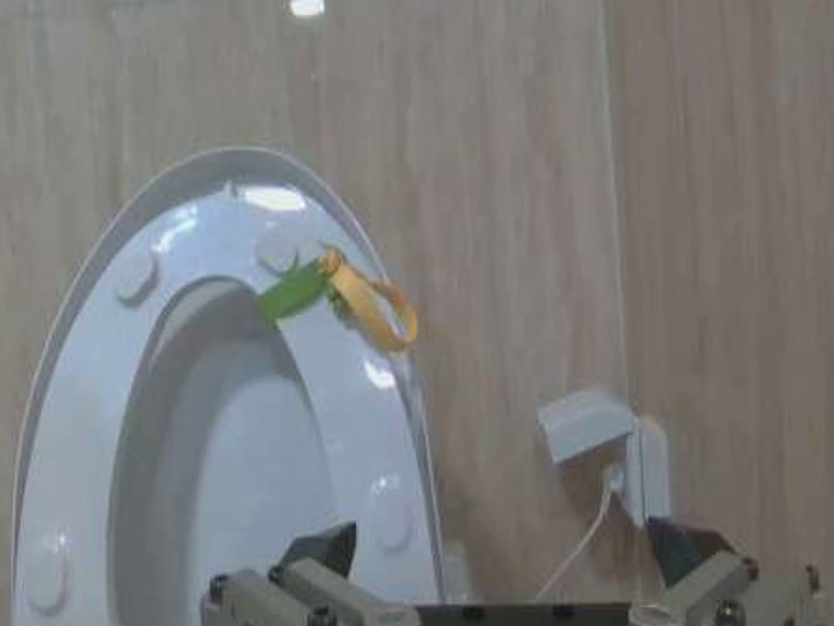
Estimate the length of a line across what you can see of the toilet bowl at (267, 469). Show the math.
Real size ≈ 37.9 cm
Edges: (17, 473), (427, 467)
Size in pixels = √((427 − 17)² + (473 − 467)²) = 410 px
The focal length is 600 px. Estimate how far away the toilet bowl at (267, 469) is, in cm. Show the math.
Distance = focal length × real size ÷ size in pixels = 600 × 37.9 ÷ 410 = 55.5 cm
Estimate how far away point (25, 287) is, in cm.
84.5
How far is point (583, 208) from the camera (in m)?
0.906
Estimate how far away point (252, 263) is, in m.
0.559
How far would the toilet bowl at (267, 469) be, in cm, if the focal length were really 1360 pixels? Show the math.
Distance = focal length × real size ÷ size in pixels = 1360 × 37.9 ÷ 410 = 125.7 cm
